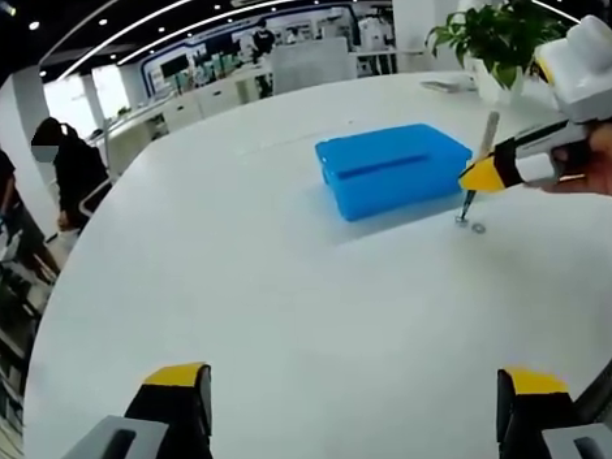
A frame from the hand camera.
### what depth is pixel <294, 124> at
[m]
Approximately 0.624 meters.

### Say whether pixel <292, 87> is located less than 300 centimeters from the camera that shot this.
Yes

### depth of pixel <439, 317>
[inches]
Pixel <439, 317> sits about 7.5 inches away.

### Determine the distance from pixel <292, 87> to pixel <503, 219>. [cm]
Roughly 153.0 centimeters.

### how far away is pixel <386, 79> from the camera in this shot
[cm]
Roughly 89.9 centimeters from the viewpoint.

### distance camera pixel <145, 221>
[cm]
43.4 centimeters, roughly.

